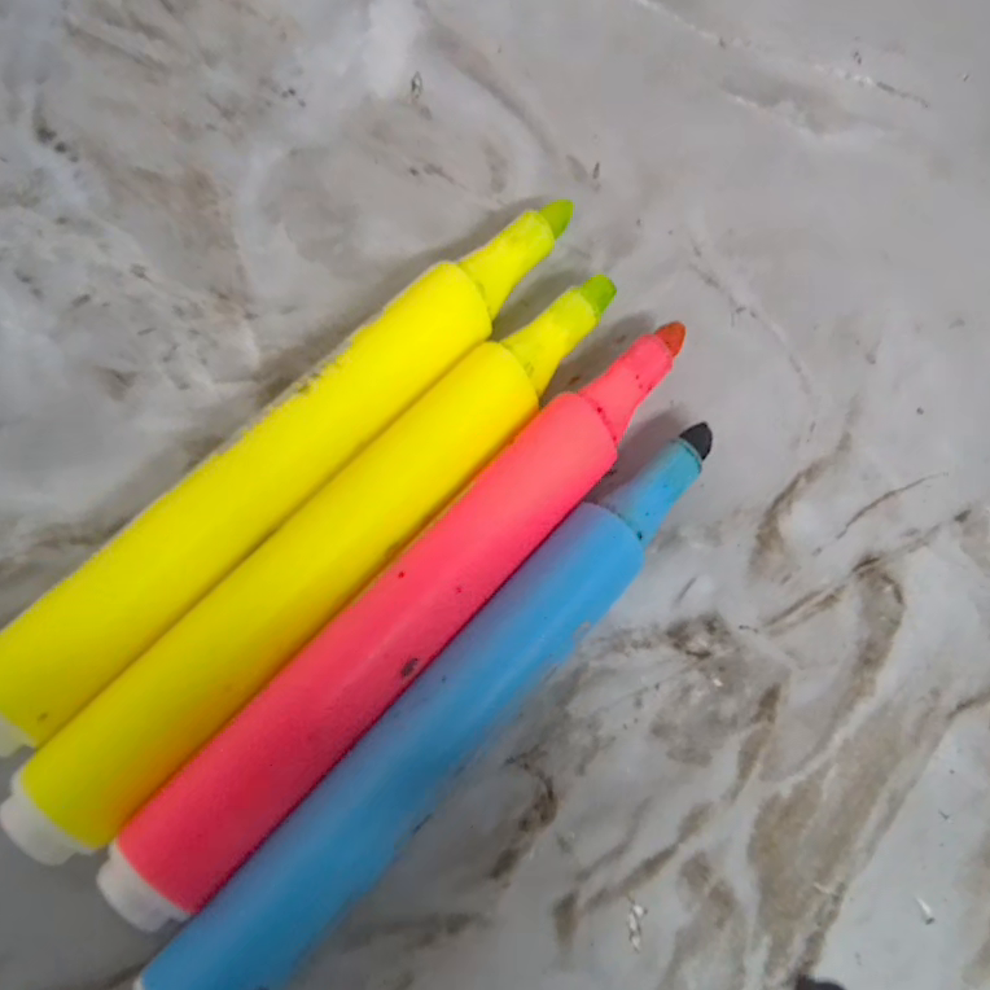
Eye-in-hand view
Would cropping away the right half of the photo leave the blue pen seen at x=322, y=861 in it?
yes
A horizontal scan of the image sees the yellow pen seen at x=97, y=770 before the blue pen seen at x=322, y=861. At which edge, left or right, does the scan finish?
right
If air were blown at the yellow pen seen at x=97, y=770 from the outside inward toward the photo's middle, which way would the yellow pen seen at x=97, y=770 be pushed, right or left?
right
